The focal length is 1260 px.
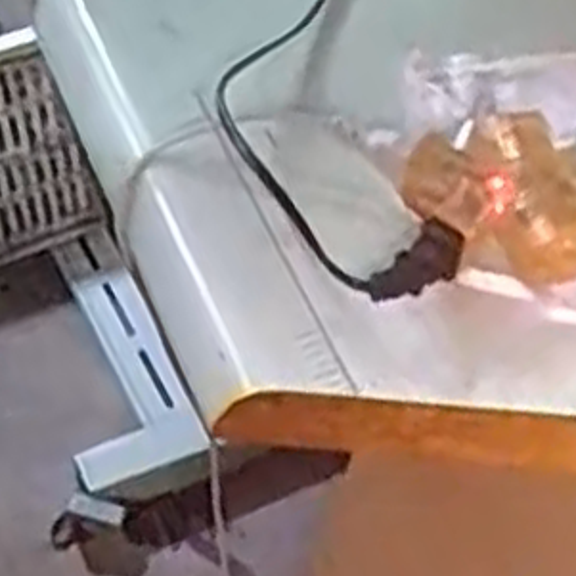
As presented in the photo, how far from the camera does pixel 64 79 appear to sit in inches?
24.66

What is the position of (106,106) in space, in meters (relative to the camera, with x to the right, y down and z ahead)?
(-0.089, -0.089, 0.616)

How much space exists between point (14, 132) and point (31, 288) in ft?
0.778

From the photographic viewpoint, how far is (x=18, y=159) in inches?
57.34

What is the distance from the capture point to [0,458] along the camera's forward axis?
135.0cm

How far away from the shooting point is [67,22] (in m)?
0.624

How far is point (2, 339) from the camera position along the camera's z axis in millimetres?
1448

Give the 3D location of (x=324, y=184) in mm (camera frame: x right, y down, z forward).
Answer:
(16, -45, 541)

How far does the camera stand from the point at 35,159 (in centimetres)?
148.2

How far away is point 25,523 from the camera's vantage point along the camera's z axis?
51.08 inches

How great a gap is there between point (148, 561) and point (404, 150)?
84.2cm

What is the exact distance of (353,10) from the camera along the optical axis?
2.032 feet

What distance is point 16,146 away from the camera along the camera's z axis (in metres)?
1.442

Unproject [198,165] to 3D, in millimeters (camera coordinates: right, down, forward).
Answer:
(-39, -53, 546)
